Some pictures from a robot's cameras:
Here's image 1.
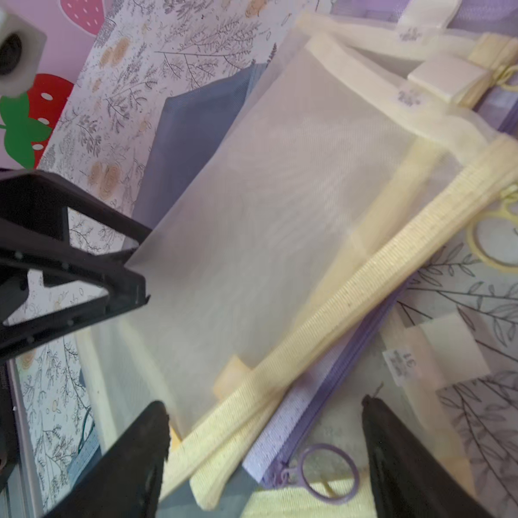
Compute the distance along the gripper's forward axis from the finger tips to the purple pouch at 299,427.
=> 1.6cm
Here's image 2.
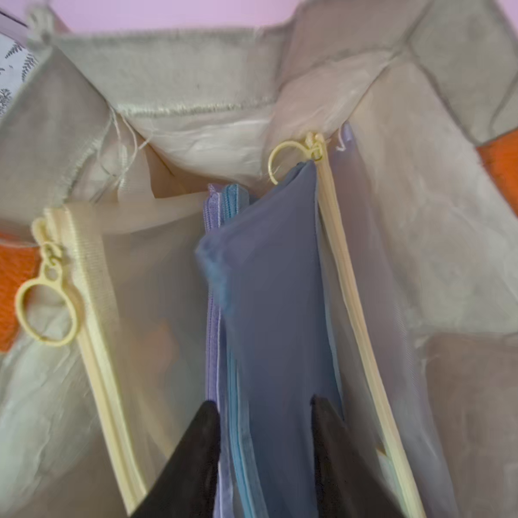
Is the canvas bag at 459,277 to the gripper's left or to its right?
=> right
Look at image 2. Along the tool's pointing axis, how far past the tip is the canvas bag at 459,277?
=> 8.7cm
